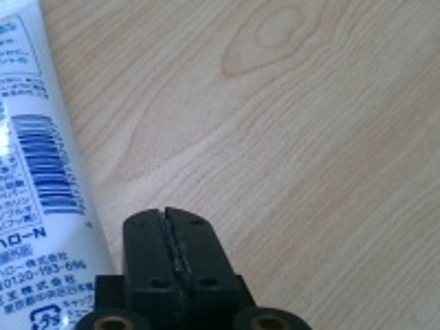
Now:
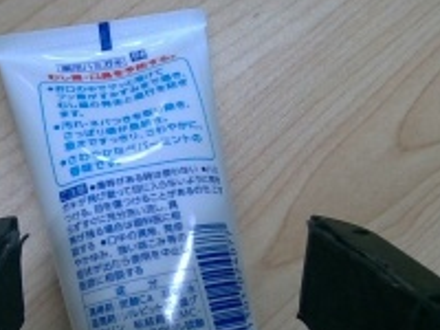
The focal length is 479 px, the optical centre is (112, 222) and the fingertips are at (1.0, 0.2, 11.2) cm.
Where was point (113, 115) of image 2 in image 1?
out of view
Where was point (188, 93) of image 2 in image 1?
[16, 34]
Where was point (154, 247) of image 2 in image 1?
out of view
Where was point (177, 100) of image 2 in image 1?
[6, 38]
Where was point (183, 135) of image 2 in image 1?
[10, 58]
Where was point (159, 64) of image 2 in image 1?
out of view
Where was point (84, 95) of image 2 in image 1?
out of view
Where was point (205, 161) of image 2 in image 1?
[31, 75]
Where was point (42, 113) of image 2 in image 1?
out of view
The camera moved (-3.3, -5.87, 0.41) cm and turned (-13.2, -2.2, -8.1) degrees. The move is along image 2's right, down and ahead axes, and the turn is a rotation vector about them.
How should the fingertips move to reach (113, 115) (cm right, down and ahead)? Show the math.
Match in image 1: out of view, so can't triangulate
Depth by eye ≈ 12.3 cm
Right of the camera = (x - centre x) * depth / focal length = (113 - 112) * 12.3 / 479 = 0.0 cm
Down from the camera = (y - centre y) * depth / focal length = (115 - 222) * 12.3 / 479 = -2.7 cm
From the fingertips = (right, down, depth) - fingertips = (0.0, -2.7, 12.3) - (1.0, 0.2, 11.2) = (-1.0, -2.9, 1.1) cm
Between the fingers? no
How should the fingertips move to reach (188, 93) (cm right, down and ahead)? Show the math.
Match in image 1: (16, 34)
Lens distortion: small
With the camera's turn undone = (16, 34) rotated by (13.2, 2.2, 8.1) degrees = (63, -119)
Shift in y = -119 - 93 = -212 px
Pixels from centre = -119 - 222 = -341 px
Depth = (focal length * move down - pixels from centre * move ahead) / shift = (479 * (-5.87) - (-341) * 0.41) / (-212) = (-2811.73 - (-139.81)) / (-212) = -2671.92 / (-212) = 12.6 cm
Right of the camera = (x - centre x) * depth / focal length = (188 - 112) * 12.6 / 479 = 2.0 cm
Down from the camera = (y - centre y) * depth / focal length = (93 - 222) * 12.6 / 479 = -3.4 cm
From the fingertips = (right, down, depth) - fingertips = (2.0, -3.4, 12.6) - (1.0, 0.2, 11.2) = (1.0, -3.6, 1.4) cm
Between the fingers? no
